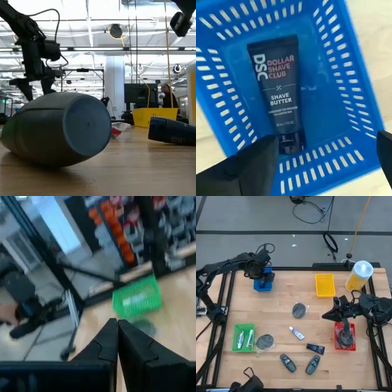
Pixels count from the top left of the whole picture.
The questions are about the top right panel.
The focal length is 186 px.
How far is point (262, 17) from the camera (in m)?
0.15
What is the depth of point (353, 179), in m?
0.15
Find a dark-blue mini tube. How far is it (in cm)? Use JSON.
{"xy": [276, 91], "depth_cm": 16.4}
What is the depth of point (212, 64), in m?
0.15
